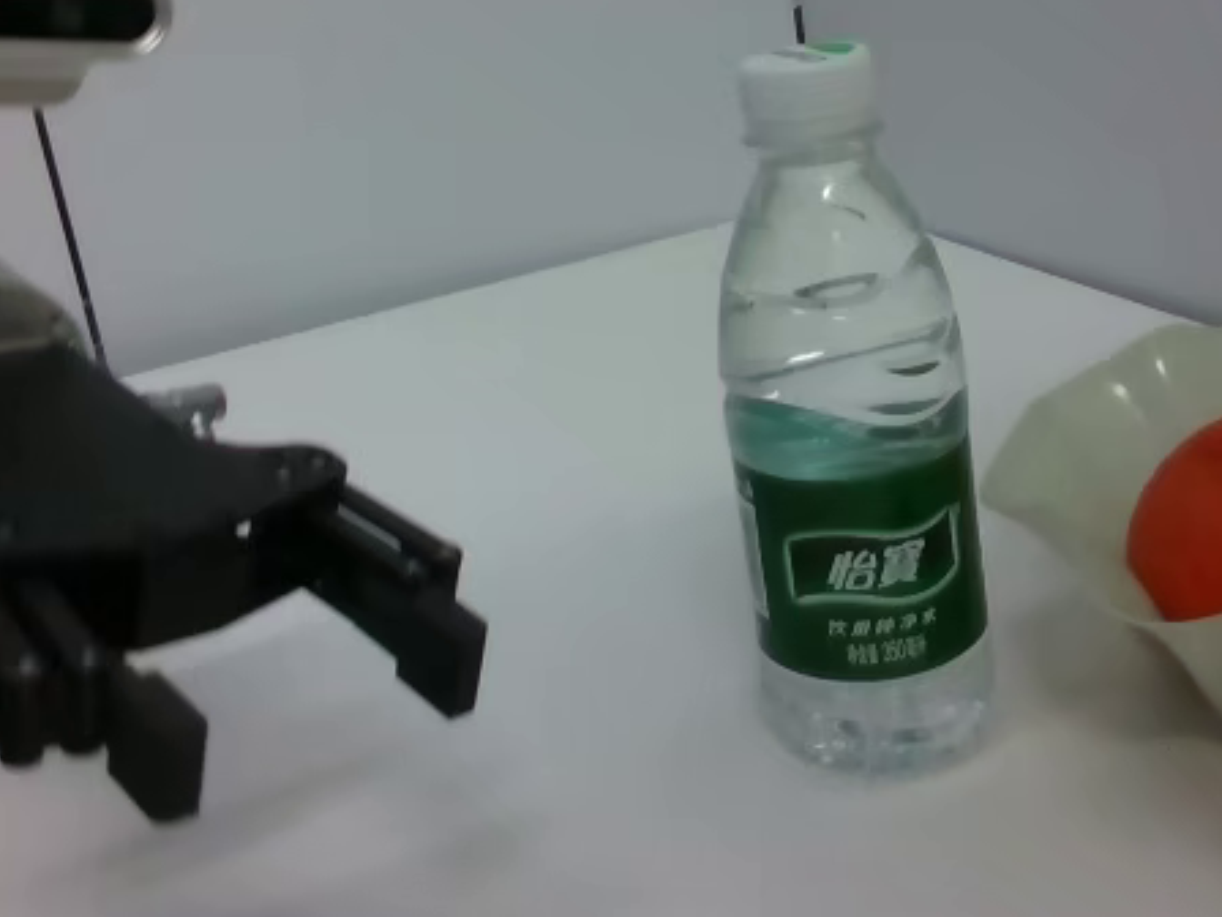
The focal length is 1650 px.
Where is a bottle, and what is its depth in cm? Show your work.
Position in the image: (838, 320)
Endpoints: (808, 44), (885, 774)
Size in pixels = √((885 − 808)² + (774 − 44)²) = 734 px
Actual size ≈ 18.1 cm
Depth = focal length × actual size / size in pixels = 1650 × 18.1 / 734 = 40.7 cm
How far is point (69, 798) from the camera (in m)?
0.457
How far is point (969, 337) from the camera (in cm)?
71.0
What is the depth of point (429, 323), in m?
0.845
